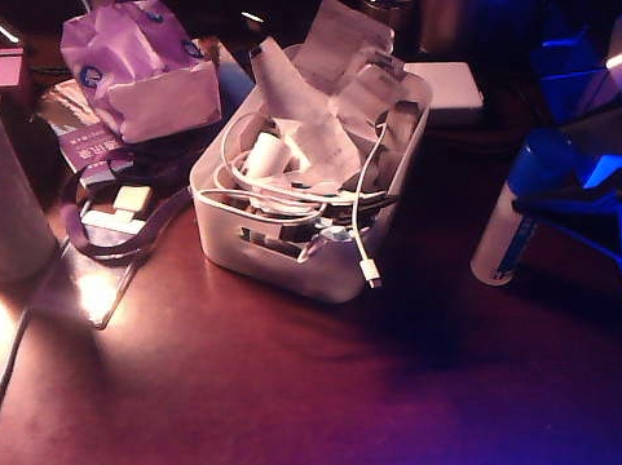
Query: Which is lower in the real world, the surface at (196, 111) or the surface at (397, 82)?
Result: surface at (196, 111)
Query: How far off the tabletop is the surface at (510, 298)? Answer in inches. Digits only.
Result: 0.0
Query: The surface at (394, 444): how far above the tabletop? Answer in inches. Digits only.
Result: 0.0
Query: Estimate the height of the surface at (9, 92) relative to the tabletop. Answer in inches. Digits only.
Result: 1.2
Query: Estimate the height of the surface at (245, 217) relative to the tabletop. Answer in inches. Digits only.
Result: 3.0
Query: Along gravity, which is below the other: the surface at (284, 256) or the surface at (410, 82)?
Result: surface at (284, 256)
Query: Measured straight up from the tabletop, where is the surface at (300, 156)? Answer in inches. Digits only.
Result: 2.5
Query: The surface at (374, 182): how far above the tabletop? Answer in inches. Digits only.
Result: 2.4
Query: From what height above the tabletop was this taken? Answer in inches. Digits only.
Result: 16.6
